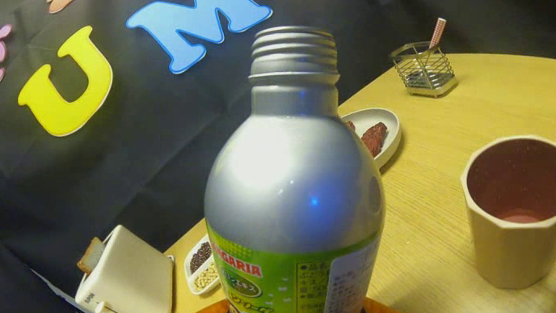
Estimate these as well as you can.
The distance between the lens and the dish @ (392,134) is 37.9 centimeters.
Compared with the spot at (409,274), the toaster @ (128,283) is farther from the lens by 10.9 centimeters.
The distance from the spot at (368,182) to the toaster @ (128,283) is 39.7 centimeters.
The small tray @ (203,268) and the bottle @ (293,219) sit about 38.8 centimeters from each other.
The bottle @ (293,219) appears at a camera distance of 6.7 centimeters.
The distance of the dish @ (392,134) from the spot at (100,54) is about 72.3 centimeters.
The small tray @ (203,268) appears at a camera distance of 38.3 centimeters.
